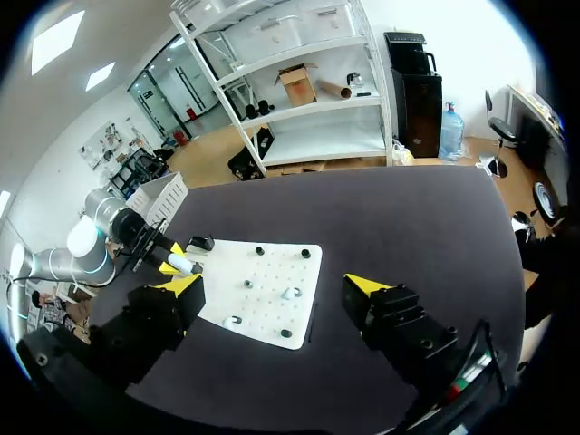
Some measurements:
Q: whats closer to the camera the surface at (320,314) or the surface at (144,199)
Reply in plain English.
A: the surface at (320,314)
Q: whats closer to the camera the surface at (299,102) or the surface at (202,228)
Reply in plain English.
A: the surface at (202,228)
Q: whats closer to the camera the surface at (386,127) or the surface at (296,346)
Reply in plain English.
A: the surface at (296,346)
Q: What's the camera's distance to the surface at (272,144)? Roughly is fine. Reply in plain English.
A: About 187 centimeters.
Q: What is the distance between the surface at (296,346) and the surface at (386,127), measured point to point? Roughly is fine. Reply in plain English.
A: It comes to 136 centimeters.
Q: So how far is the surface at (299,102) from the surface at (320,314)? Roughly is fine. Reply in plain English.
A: 131 centimeters
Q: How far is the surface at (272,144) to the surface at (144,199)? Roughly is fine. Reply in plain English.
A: That's roughly 143 centimeters.
